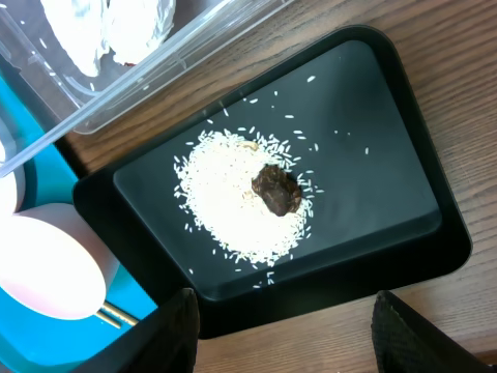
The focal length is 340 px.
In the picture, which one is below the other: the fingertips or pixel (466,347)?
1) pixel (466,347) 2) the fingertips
1)
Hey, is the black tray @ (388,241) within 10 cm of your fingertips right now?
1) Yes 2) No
2)
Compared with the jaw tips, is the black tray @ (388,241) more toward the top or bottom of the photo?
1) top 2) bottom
1)
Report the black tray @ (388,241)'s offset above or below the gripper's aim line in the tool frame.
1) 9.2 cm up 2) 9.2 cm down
2)
